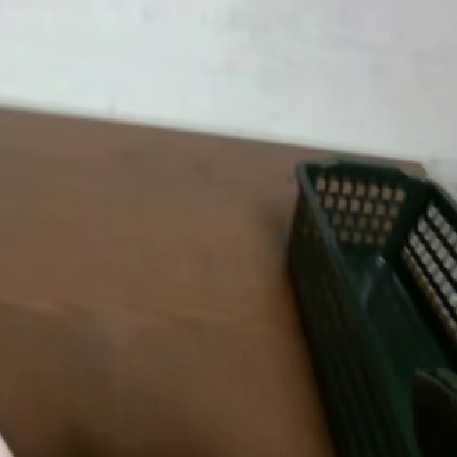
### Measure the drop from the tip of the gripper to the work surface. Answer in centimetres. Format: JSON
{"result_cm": 15.9}

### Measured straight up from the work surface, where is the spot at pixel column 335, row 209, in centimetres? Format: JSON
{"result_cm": 4.8}

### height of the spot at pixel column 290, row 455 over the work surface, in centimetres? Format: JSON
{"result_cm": 0.0}

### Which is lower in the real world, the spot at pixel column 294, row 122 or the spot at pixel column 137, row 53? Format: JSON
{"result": "spot at pixel column 294, row 122"}

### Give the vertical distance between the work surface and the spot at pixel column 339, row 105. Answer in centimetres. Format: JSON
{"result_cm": 6.1}

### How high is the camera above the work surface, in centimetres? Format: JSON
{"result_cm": 24.1}

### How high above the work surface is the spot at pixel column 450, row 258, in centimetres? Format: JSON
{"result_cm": 5.8}

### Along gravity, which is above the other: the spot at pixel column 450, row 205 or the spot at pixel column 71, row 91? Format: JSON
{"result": "spot at pixel column 450, row 205"}

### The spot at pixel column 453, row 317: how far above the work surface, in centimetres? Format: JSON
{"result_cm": 3.0}

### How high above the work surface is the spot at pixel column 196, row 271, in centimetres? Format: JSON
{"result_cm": 0.0}

